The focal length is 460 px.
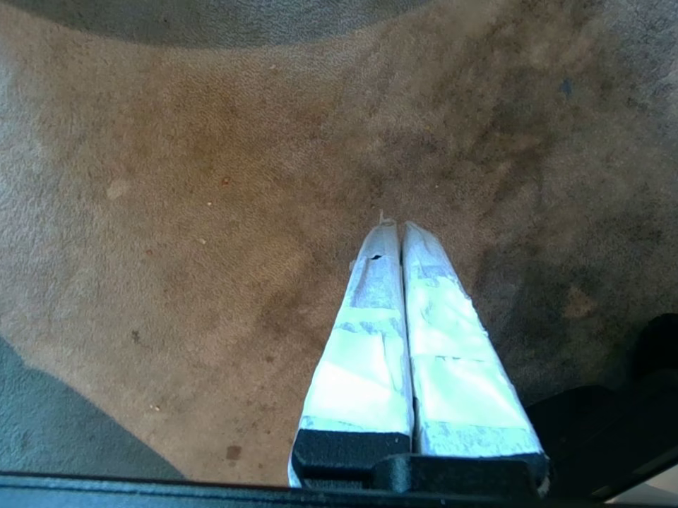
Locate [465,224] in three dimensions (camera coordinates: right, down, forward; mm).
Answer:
(140, -32, 503)

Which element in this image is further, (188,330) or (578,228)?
(188,330)

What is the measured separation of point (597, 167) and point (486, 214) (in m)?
0.127

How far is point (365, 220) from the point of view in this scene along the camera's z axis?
1.668 feet

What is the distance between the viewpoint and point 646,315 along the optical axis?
50.9 cm

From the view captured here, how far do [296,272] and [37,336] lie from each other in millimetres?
328

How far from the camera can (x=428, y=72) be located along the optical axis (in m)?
0.475

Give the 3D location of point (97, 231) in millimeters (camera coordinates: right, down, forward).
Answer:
(-275, -26, 530)

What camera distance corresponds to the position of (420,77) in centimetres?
47.7

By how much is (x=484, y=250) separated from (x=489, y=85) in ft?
0.577

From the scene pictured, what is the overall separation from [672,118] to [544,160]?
0.449ft

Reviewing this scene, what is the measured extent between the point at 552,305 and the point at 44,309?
1.960ft

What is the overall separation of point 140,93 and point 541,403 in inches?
22.13

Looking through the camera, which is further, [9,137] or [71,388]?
[71,388]

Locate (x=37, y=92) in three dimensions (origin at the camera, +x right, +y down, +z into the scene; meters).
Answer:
(-0.326, -0.174, 0.506)

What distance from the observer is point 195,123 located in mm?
501

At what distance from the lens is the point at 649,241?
0.493 meters

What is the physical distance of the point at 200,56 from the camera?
0.488 metres

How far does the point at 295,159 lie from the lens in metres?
0.501

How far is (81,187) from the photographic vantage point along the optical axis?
52.2cm
